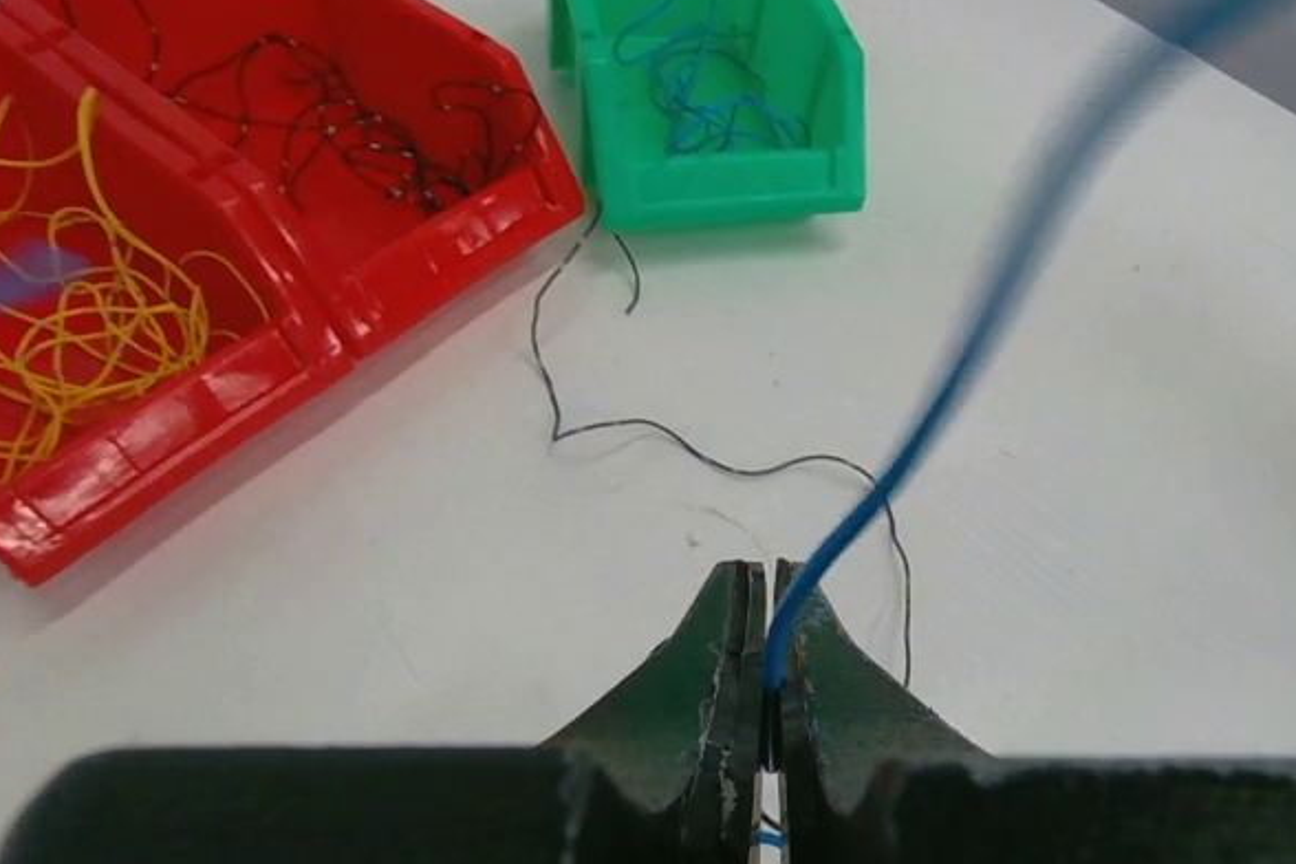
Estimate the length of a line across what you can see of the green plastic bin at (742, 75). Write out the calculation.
Actual size ≈ 12.1 cm
Edges: (577, 80), (863, 72)
Size in the image = sqrt((863 - 577)^2 + (80 - 72)^2) = 286 px
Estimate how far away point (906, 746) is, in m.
0.078
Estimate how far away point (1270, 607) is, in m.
0.383
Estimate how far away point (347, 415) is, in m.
0.360
